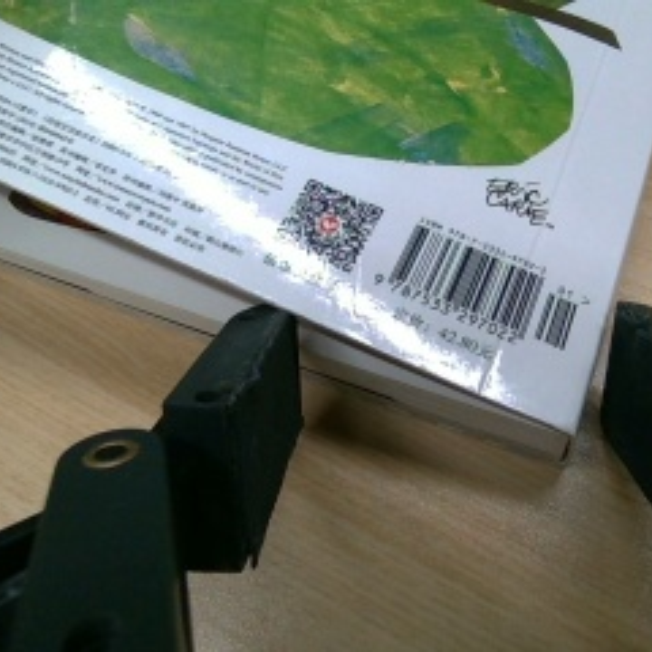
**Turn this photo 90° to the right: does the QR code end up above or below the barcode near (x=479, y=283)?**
above

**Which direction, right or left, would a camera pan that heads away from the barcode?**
left

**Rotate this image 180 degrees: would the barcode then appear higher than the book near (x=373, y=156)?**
yes

